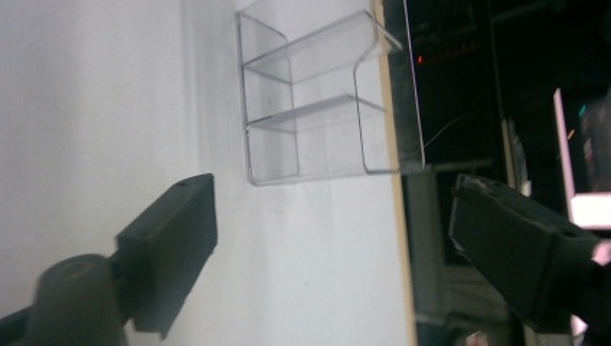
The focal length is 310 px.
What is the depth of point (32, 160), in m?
0.120
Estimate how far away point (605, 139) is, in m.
1.401
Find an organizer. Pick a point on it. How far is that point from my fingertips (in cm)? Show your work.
Where the fingertips would meet: pixel (329, 190), depth ~ 11.2 cm
Organizer: pixel (317, 116), depth ~ 18.0 cm
Ahead = object depth - fingertip depth = 18.0 - 11.2 = 6.8 cm
Right of the fingertips ~ -0.2 cm
Down from the fingertips ~ -3.9 cm
Total distance = sqrt(ahead**2 + right**2 + down**2) = sqrt(6.8**2 + (-0.2)**2 + (-3.9)**2) = 7.8 cm
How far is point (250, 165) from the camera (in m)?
0.216
